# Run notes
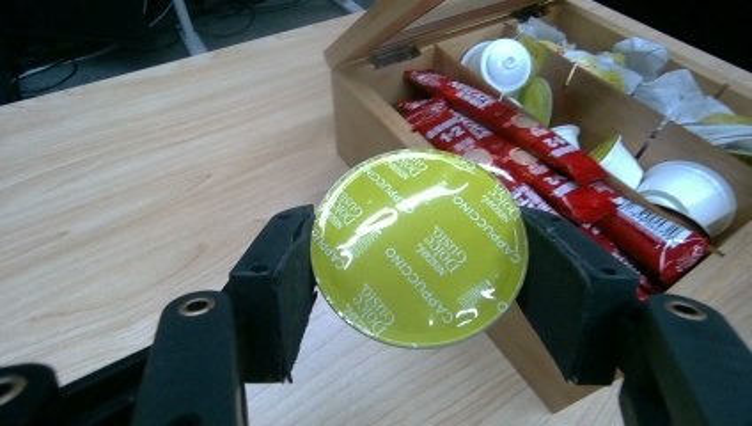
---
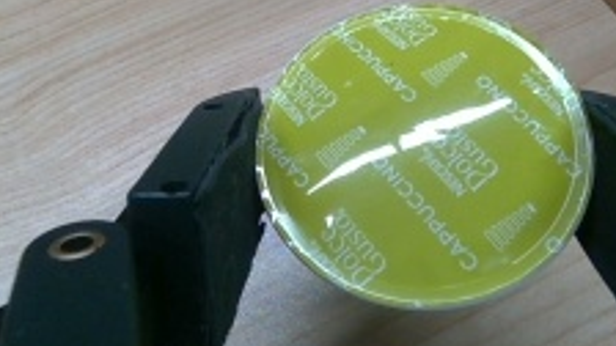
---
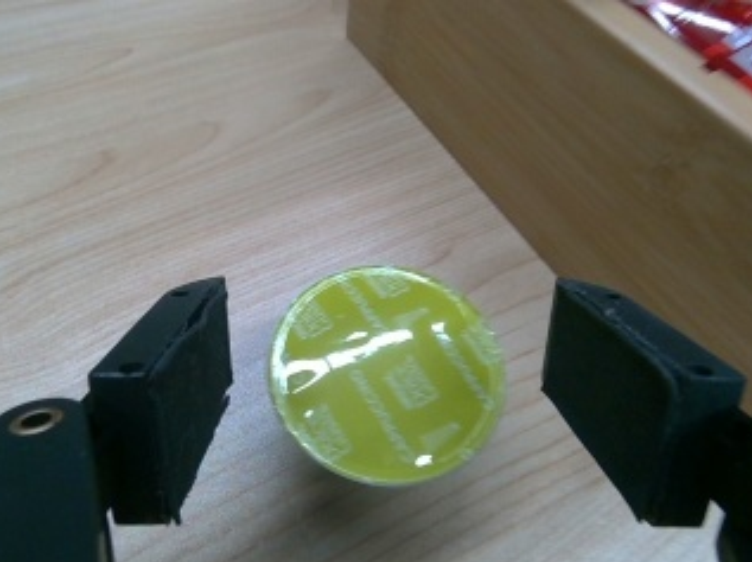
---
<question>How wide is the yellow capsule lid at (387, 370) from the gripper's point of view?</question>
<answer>around 2.1 inches</answer>
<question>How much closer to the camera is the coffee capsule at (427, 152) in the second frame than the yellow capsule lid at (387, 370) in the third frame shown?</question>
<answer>1.3 inches</answer>
